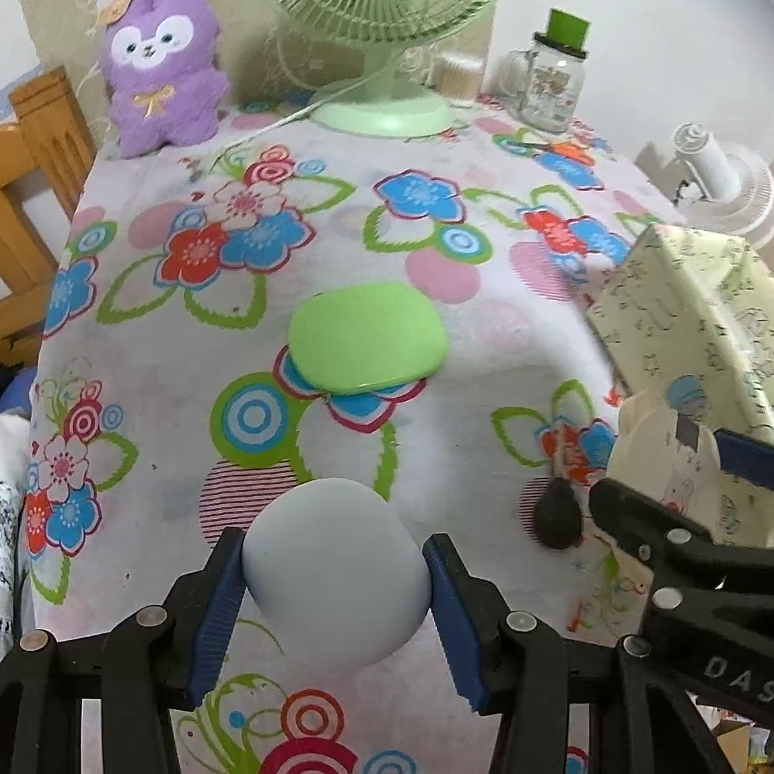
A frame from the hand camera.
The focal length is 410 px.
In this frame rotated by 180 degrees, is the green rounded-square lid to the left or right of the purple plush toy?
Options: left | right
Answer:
left
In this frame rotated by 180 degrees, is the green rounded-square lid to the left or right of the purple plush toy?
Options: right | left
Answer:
left
